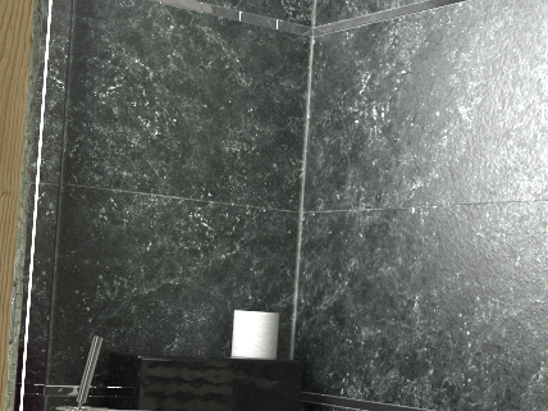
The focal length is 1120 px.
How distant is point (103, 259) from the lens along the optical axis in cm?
321

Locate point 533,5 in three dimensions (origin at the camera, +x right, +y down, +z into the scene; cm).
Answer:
(65, -50, 279)

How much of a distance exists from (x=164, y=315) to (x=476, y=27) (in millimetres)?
1202

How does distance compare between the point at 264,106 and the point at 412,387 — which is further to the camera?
the point at 264,106

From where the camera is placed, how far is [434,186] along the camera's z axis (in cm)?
301

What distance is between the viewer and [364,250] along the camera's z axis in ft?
10.6

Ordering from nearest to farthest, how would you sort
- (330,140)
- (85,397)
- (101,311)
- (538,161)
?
(85,397) → (538,161) → (101,311) → (330,140)

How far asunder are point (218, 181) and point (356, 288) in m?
0.52

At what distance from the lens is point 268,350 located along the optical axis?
3.21 m

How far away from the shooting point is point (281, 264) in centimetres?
345

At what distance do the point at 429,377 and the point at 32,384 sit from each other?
5.65 feet

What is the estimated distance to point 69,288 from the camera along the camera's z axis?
316cm

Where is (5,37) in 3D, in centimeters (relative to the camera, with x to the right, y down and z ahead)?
(-24, -15, 110)

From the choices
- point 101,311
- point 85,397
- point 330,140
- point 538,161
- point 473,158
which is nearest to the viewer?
point 85,397

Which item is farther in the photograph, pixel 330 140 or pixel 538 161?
pixel 330 140

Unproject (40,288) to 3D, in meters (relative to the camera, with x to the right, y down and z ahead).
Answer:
(-0.28, 0.10, 1.42)

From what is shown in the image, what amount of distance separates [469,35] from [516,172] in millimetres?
427

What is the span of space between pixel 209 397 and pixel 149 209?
578 mm

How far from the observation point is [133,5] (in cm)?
329

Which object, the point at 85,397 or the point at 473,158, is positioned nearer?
the point at 85,397

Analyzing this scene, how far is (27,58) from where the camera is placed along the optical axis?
1102 millimetres

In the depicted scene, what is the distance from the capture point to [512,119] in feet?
9.20

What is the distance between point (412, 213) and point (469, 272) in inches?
11.1
